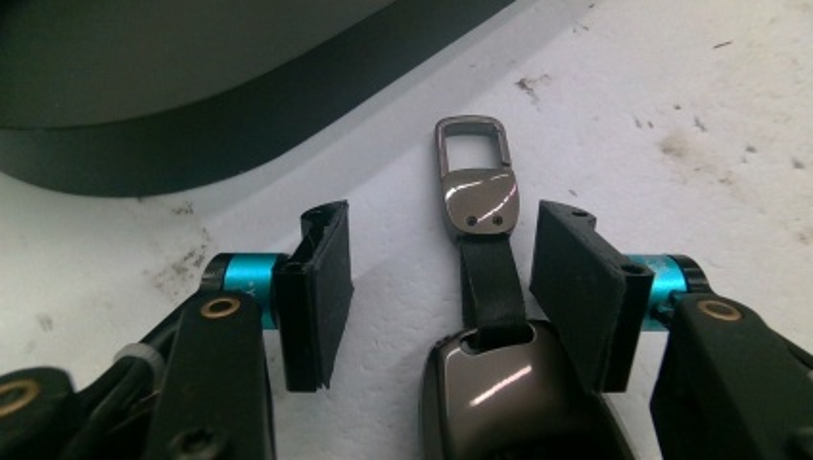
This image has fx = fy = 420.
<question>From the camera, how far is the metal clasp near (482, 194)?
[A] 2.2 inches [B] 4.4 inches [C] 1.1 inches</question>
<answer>B</answer>
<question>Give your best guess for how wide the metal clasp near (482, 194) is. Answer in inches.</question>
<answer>0.8 inches.</answer>
